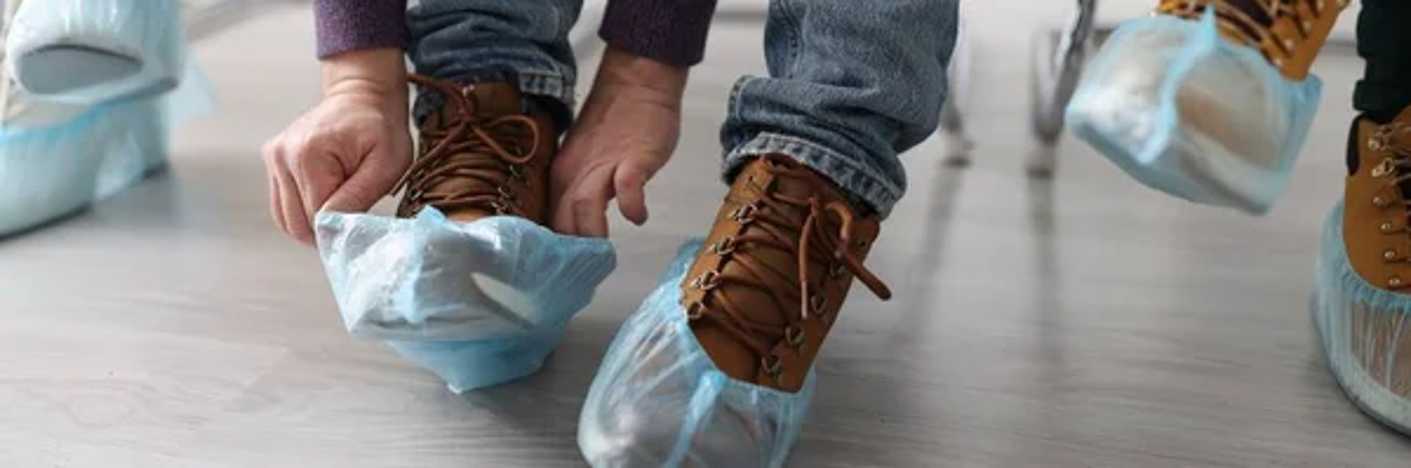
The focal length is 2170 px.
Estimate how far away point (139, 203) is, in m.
1.900
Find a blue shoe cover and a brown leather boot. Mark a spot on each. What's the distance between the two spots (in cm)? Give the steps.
Blue shoe cover: pixel (459, 290), depth ~ 138.0 cm
Brown leather boot: pixel (777, 273), depth ~ 142.8 cm
Gap in the image plane ~ 20.4 cm
Depth gap = 142.8 - 138.0 = 4.8 cm
Distance = sqrt(gap in the image plane**2 + depth gap**2) = sqrt(20.4**2 + 4.8**2) = 21.0 cm
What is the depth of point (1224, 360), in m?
1.597
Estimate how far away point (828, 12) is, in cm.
147.7
